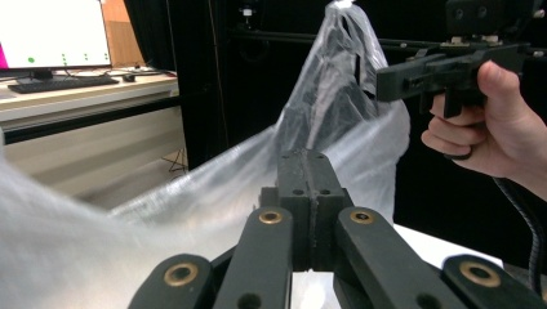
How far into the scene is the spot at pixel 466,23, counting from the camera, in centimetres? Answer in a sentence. From the viewpoint of this photo, the spot at pixel 466,23 is 24.1 cm away.
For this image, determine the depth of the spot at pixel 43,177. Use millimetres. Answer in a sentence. The estimated depth of the spot at pixel 43,177 from the camera is 1316 mm.
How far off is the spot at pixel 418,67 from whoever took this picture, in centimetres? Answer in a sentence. From the viewpoint of this photo, the spot at pixel 418,67 is 20.6 cm away.
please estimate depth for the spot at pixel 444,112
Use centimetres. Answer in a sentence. From the lens, the spot at pixel 444,112 is about 22.8 cm away.
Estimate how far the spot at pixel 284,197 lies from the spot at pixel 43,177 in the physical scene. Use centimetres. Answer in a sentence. The estimated distance from the spot at pixel 284,197 to the spot at pixel 43,177 is 165.5 cm.
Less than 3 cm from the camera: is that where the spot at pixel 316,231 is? No
